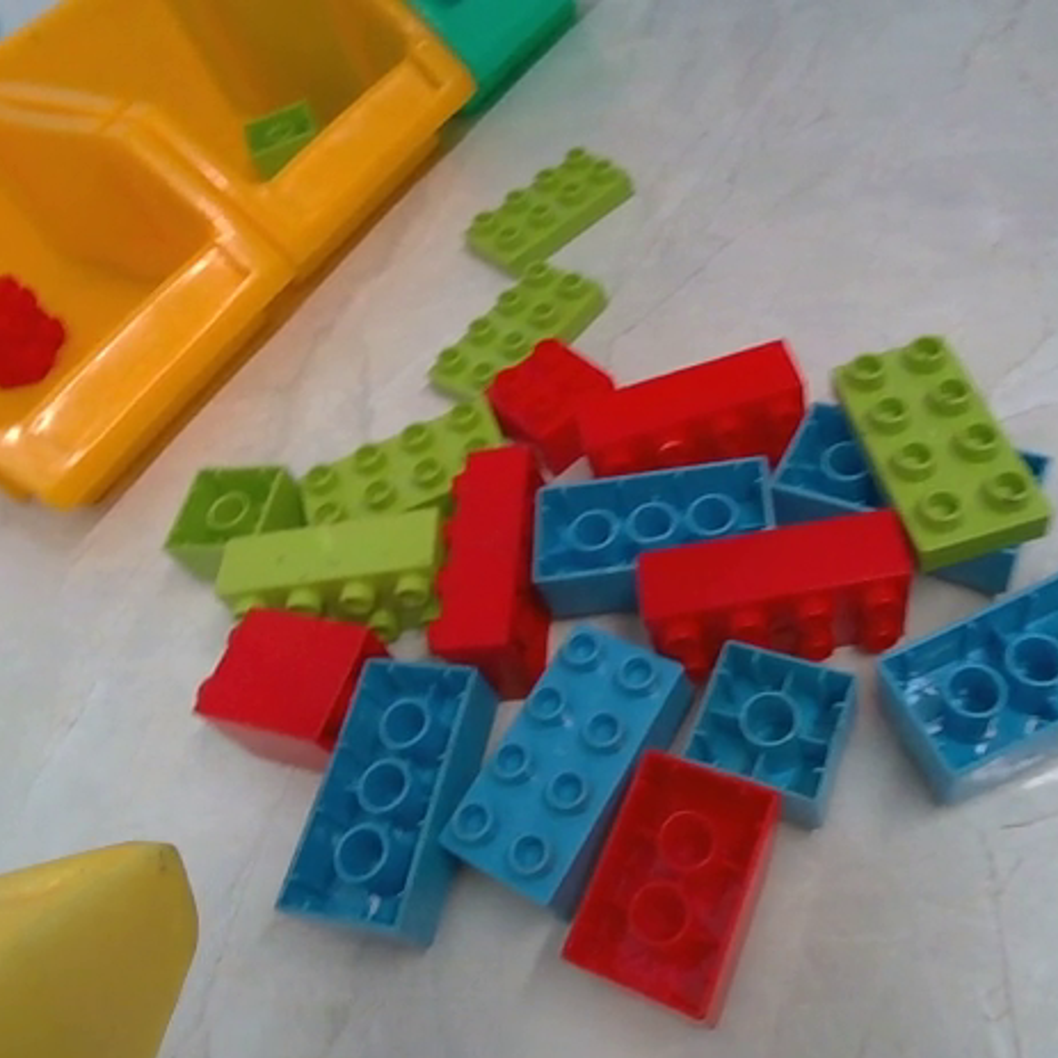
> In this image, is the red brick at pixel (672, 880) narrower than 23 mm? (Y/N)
N
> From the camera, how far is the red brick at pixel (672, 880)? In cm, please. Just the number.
18.8
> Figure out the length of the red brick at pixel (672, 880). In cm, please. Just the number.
4.7
